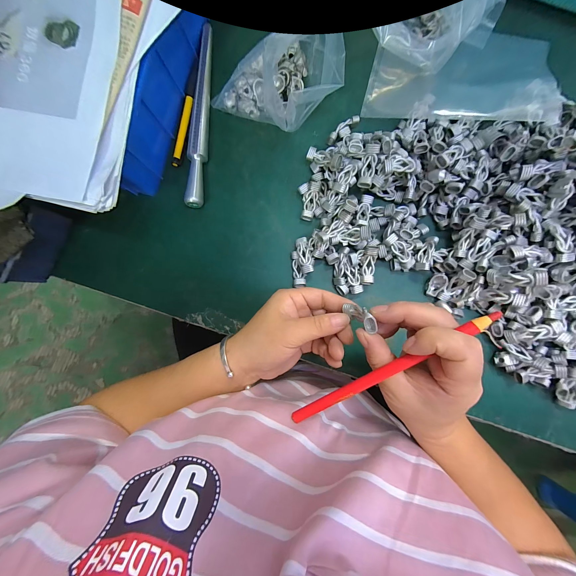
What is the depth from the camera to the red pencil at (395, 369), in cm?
18.5
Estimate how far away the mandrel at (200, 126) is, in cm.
31.4
